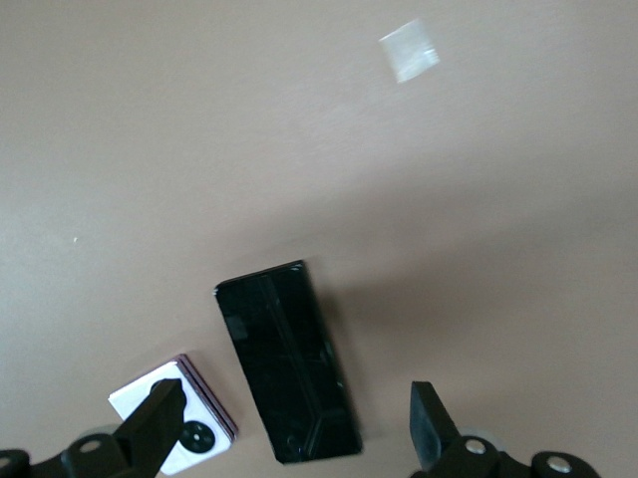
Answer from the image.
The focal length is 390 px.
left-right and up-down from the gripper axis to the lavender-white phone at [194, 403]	left: 8.9 cm, down: 7.5 cm
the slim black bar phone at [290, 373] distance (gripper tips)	13.0 cm
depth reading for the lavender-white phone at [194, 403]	30.0 cm
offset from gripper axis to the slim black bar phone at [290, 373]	left: 1.4 cm, down: 4.6 cm
